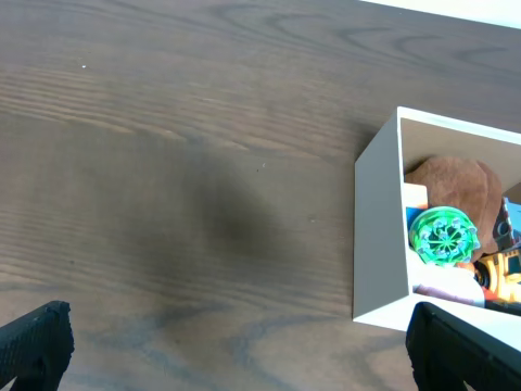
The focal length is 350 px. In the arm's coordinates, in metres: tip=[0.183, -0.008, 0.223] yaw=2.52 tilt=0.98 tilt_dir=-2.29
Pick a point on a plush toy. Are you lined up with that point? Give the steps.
Plush toy: pixel (460, 180)
Going straight down, the gripper lands at: (195, 371)
Offset right in the picture ≈ 0.234 m
Offset up in the picture ≈ 0.157 m
Picture right, in the arm's axes = (cos(yaw), sin(yaw)) = (cos(2.52), sin(2.52)) = (-0.813, 0.582)
Picture up, in the arm's axes = (-sin(yaw), cos(yaw)) = (-0.582, -0.813)
Move = offset right × picture right + offset up × picture up = 0.234 × (-0.813, 0.582) + 0.157 × (-0.582, -0.813) = (-0.282, 0.009) m
Target = tip + move = (0.183, -0.008) + (-0.282, 0.009) = (-0.099, 0.001) m
Distance to move = √((-0.282)² + 0.009²) = 0.282 m
Lined up (within 0.02 m)? 0.282 ≥ 0.02, so no
